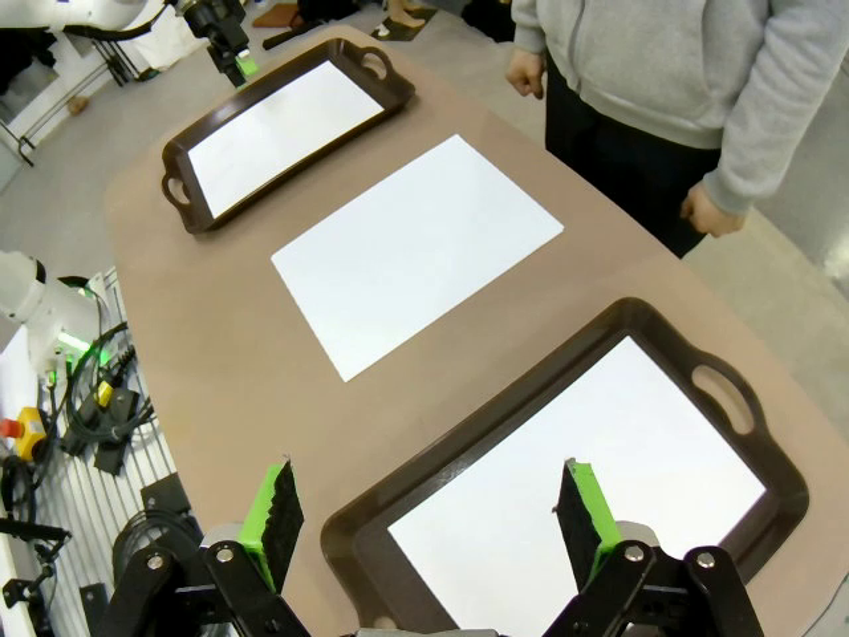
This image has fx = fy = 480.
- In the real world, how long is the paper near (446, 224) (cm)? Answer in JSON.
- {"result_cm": 29.4}
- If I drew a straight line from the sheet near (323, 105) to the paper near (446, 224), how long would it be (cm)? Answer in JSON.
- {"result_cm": 33.8}
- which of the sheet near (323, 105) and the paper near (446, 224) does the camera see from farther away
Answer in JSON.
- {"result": "sheet"}
